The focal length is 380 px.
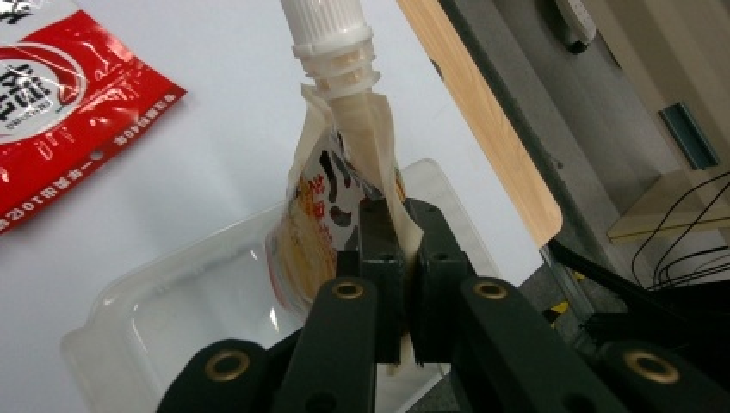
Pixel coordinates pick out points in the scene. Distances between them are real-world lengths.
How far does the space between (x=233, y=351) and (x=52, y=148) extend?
27.6cm

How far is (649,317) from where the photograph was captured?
1.074 metres

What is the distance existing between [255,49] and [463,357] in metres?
0.336

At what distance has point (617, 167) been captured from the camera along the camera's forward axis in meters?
1.556

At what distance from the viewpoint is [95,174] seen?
0.259m

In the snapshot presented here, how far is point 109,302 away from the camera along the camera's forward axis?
0.243 meters

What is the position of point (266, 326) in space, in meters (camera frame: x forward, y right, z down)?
(0.280, -0.074, 0.090)

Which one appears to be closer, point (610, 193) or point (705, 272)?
point (705, 272)

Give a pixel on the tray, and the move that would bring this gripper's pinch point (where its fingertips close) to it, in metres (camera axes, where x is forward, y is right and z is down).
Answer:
(155, 327), offset (0.139, -0.150, 0.076)

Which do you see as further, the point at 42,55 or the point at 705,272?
the point at 705,272

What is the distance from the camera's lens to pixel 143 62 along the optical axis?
11.48 inches

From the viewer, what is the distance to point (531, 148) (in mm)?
1372

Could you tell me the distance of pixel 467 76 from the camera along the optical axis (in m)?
0.471

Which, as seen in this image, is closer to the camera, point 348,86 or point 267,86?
point 348,86

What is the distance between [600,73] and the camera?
168.3 cm

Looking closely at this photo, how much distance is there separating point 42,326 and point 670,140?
149.6 cm

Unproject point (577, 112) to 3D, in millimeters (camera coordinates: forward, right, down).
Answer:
(1543, 886, -388)

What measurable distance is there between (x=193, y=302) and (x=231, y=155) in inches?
4.57
